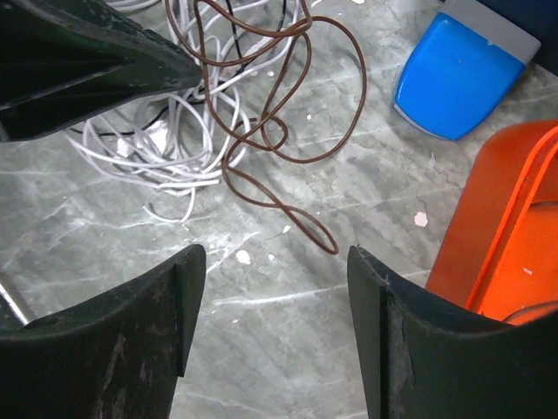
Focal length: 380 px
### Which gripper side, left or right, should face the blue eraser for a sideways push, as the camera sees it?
right

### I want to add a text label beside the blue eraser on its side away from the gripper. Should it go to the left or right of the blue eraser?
right

